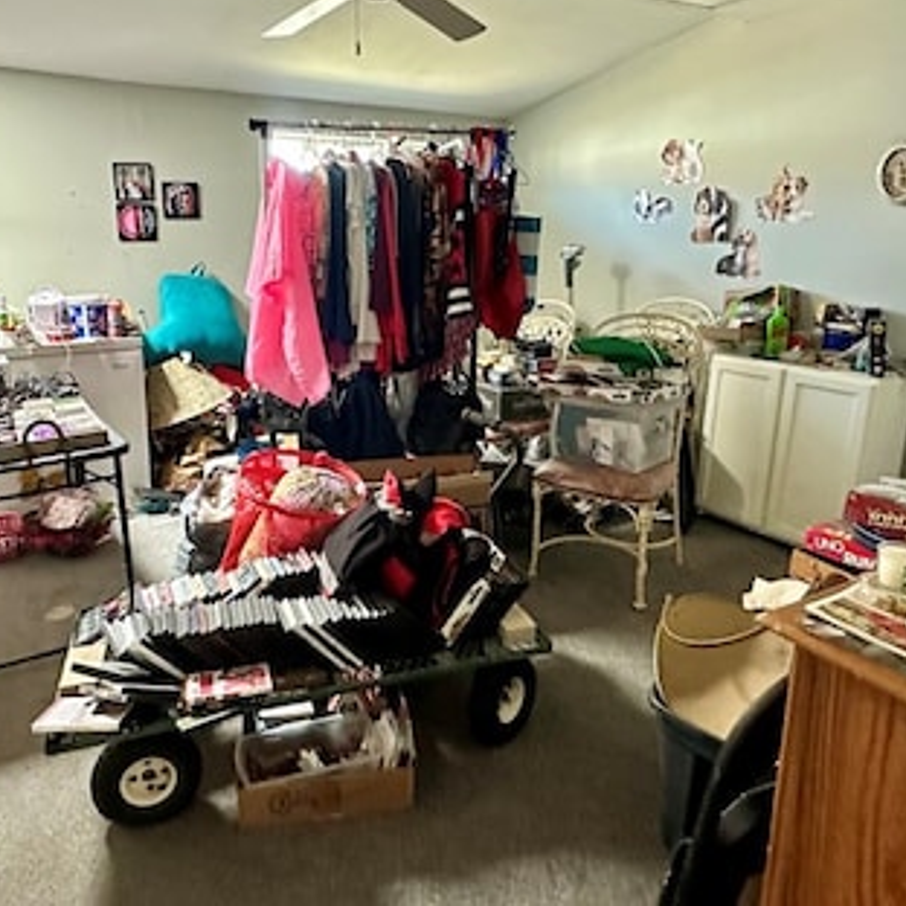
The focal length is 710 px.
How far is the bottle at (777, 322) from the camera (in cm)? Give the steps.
Edges: (780, 285), (775, 358)
Real span ≈ 33.5 cm
Span in the image = √((780 - 775)² + (358 - 285)²) = 73 px
Distance from the camera = focal length · real span / span in the image = 710 · 33.5 / 73 = 325.8 cm
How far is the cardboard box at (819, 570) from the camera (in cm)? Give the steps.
Edges: (790, 551), (851, 579)
Real span ≈ 15.5 cm
Span in the image = √((851 - 790)² + (579 - 551)²) = 67 px
Distance from the camera = focal length · real span / span in the image = 710 · 15.5 / 67 = 164.3 cm
